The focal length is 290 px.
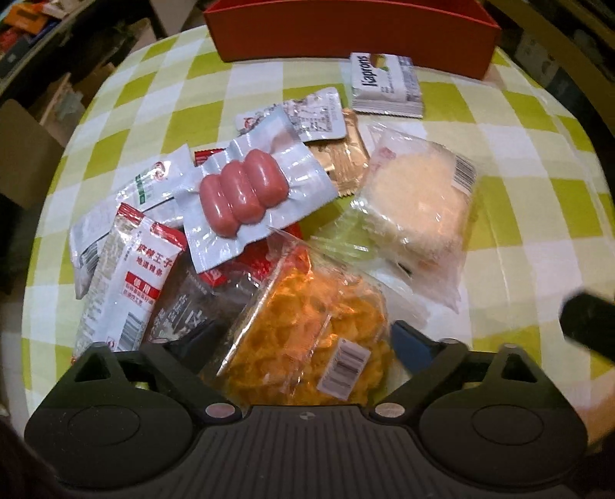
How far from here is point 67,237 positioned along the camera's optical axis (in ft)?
0.672

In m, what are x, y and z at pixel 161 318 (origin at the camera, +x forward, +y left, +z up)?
(0.160, 0.091, -0.037)

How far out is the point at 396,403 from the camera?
62 millimetres

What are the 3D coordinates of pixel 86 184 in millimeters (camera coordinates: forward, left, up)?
(222, 224, 76)

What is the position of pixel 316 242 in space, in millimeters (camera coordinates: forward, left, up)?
(176, -6, 10)

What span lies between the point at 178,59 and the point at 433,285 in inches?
14.98

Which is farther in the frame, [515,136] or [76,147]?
[76,147]

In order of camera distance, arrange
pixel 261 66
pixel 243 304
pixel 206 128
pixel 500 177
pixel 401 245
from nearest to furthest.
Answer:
pixel 401 245, pixel 243 304, pixel 500 177, pixel 206 128, pixel 261 66

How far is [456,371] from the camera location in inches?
2.98

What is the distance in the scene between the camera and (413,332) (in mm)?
117

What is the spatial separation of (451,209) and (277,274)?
94mm

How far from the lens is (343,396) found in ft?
0.392

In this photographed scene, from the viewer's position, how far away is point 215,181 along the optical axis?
160 mm

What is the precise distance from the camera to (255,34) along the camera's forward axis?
0.217m

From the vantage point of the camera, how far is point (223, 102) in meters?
0.229

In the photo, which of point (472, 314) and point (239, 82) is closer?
point (472, 314)

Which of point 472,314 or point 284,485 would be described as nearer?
point 284,485

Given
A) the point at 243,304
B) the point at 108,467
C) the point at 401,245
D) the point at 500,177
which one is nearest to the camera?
the point at 108,467

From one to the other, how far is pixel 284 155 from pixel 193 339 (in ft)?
0.364

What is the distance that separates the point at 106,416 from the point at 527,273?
0.736 feet

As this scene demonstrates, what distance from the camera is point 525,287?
150 mm

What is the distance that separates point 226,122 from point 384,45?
166 mm

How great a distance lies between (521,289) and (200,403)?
191 millimetres
